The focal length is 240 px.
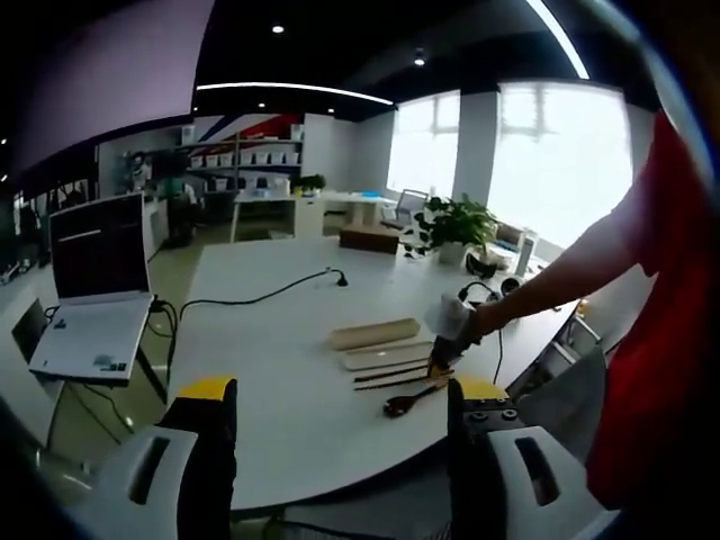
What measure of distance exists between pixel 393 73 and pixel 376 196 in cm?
235.9

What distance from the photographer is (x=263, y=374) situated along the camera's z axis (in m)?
0.433

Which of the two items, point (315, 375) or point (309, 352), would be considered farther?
point (309, 352)

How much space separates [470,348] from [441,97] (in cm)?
427.2

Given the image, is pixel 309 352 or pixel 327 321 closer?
pixel 309 352

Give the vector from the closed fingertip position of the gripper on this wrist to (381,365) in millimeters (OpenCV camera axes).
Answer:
(66, 154, 371)

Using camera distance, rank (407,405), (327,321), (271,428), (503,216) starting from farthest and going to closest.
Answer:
(503,216), (327,321), (407,405), (271,428)

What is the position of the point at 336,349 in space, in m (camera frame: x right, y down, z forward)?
(-0.038, 0.179, 0.534)

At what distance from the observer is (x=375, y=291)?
0.815 m

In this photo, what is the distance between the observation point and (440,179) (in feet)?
11.365

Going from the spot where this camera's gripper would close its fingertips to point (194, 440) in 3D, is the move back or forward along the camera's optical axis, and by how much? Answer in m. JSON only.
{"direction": "back", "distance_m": 0.071}

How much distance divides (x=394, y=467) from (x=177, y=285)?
2922 millimetres

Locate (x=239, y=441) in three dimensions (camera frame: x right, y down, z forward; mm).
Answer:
(-185, 275, 281)

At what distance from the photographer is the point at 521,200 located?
220.8cm

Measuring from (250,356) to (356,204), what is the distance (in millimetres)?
3796

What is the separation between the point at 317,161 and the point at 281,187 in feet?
8.701

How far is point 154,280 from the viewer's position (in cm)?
226.0

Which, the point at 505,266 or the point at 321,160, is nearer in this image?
the point at 505,266

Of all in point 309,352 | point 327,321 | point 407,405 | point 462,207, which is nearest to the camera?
point 407,405

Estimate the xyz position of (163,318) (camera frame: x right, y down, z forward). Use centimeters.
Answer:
(-182.0, 44.9, 172.1)

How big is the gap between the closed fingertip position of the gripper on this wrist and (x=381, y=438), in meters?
0.310

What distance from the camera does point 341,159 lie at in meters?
5.736

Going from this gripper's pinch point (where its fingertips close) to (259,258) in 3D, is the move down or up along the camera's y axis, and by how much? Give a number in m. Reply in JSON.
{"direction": "up", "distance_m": 0.113}

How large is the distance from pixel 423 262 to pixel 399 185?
374.2 centimetres

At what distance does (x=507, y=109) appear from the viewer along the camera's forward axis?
2.033 m

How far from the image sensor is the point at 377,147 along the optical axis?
4920mm

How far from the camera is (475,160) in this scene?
8.852ft
